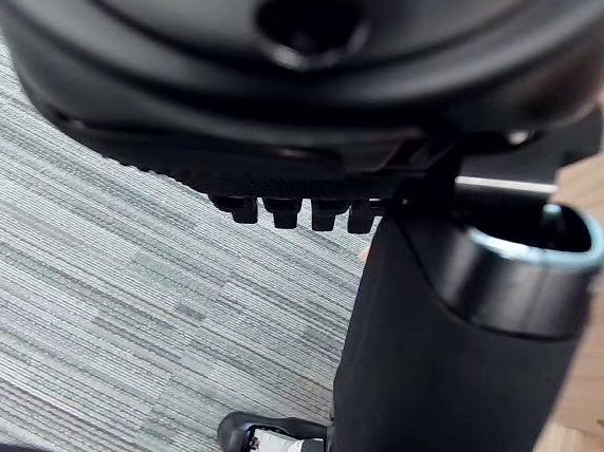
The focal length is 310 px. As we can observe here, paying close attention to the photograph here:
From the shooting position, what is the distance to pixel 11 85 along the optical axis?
1.854 ft

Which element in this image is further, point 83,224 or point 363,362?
point 83,224

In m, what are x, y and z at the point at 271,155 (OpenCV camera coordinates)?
(-0.005, -0.011, 0.052)

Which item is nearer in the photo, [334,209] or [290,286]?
[334,209]

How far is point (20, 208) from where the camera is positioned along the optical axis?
506 millimetres

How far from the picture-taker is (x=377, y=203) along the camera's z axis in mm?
107

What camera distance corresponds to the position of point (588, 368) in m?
0.325

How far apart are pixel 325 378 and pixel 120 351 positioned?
0.318 metres

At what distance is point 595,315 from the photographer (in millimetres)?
269

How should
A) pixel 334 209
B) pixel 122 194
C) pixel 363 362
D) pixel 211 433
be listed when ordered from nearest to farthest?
pixel 363 362 < pixel 334 209 < pixel 211 433 < pixel 122 194

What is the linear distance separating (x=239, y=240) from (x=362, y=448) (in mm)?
502

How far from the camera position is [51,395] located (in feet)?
1.432

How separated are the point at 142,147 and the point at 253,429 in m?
0.493

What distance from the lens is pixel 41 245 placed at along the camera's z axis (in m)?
0.494

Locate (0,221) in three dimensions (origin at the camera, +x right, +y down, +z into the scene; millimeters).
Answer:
(-466, -7, 495)

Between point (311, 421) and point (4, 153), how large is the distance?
65.7 centimetres

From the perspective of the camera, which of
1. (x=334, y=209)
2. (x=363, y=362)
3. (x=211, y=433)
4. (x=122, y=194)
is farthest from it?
(x=122, y=194)

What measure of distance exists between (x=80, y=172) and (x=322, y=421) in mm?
565

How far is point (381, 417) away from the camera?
57mm

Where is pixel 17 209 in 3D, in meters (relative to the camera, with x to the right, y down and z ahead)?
(-0.446, -0.025, 0.504)

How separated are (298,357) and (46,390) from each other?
1.194ft

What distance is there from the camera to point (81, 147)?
21.69 inches

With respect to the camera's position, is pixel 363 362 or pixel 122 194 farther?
pixel 122 194
